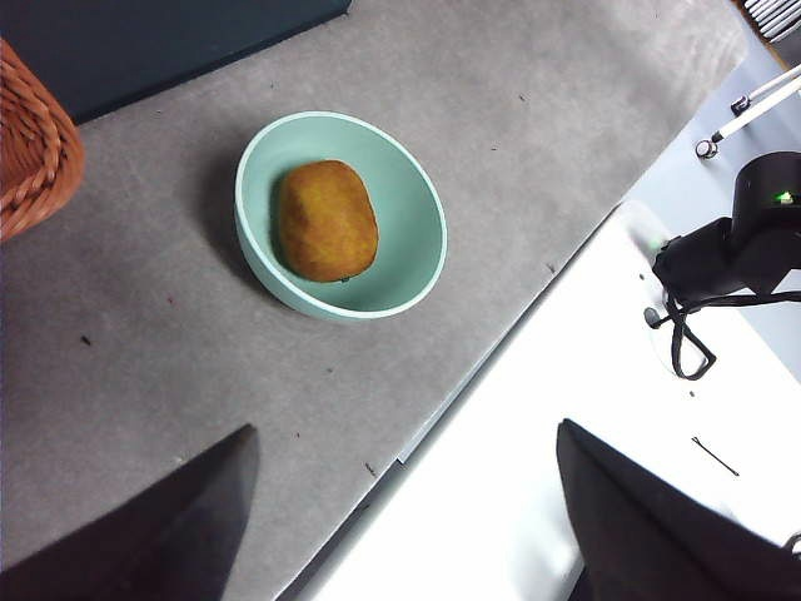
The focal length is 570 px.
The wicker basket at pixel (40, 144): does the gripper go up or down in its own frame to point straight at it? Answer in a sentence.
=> It's up in the gripper's frame.
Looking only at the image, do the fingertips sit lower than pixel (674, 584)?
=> No.
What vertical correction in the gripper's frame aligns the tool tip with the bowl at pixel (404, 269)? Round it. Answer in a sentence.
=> Go 3 cm down.
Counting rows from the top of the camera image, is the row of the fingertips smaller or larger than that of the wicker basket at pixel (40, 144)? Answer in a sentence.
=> The row number is larger for the fingertips.
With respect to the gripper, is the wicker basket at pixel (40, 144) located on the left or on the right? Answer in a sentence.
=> Pretty sure it's left.
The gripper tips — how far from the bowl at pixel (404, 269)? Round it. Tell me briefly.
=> Around 22 cm, I'd say.
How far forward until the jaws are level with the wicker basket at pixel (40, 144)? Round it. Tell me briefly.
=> 13 cm.
